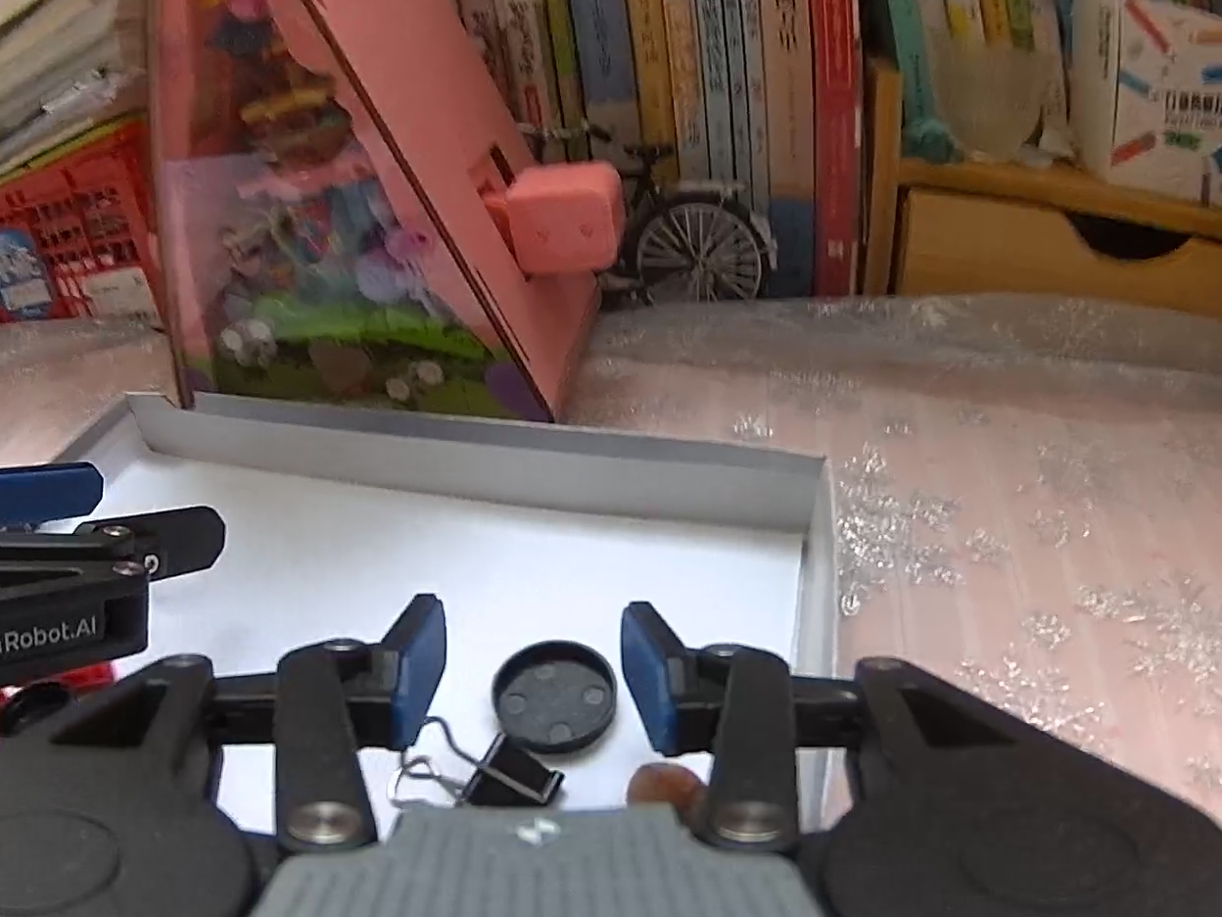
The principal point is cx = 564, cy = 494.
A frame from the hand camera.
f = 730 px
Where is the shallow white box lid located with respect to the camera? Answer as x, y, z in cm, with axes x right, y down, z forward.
-3.2, 0.5, 25.4
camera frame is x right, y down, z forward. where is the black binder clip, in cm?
-1.0, 8.1, 16.1
